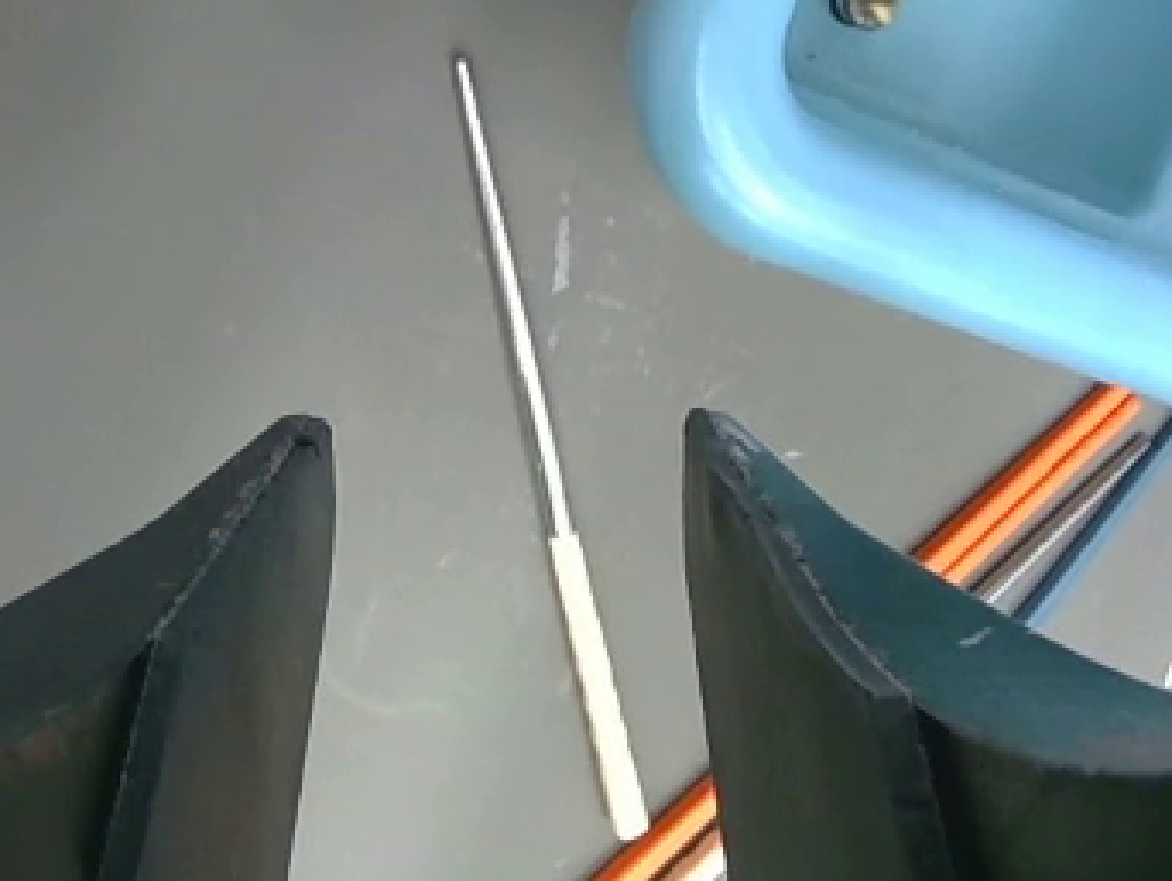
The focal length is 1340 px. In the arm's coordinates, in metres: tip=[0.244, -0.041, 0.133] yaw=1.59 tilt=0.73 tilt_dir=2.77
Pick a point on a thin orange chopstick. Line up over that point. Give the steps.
Thin orange chopstick: pixel (992, 519)
Going straight down, the gripper lands at: (314, 255)
Offset right in the picture ≈ 0.163 m
Offset up in the picture ≈ -0.075 m
Picture right, in the arm's axes = (cos(yaw), sin(yaw)) = (cos(1.59), sin(1.59)) = (-0.019, 1.000)
Picture up, in the arm's axes = (-sin(yaw), cos(yaw)) = (-1.000, -0.019)
Move = offset right × picture right + offset up × picture up = 0.163 × (-0.019, 1.000) + (-0.075) × (-1.000, -0.019) = (0.072, 0.164) m
Goal = tip + move = (0.244, -0.041) + (0.072, 0.164) = (0.316, 0.123) m
Distance to move = √(0.072² + 0.164²) = 0.179 m
Lined up already (within 0.02 m)? 0.179 ≥ 0.02, so no
